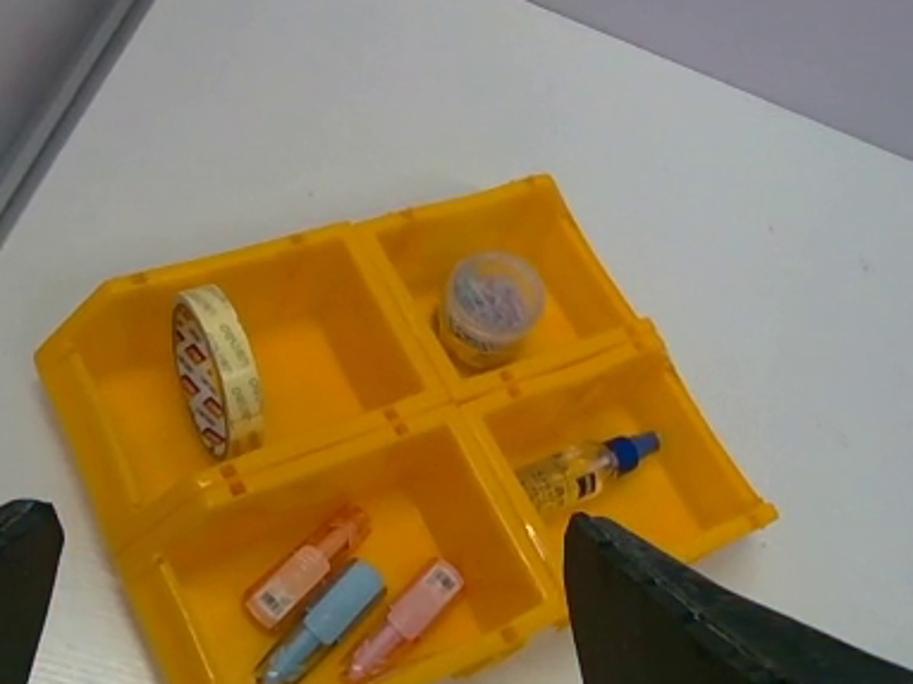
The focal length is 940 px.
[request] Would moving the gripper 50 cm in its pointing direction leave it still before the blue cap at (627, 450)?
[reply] no
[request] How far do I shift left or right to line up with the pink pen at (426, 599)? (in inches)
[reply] 1.9 right
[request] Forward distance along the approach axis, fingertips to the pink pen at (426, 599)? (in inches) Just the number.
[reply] 6.3
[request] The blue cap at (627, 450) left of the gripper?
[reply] no
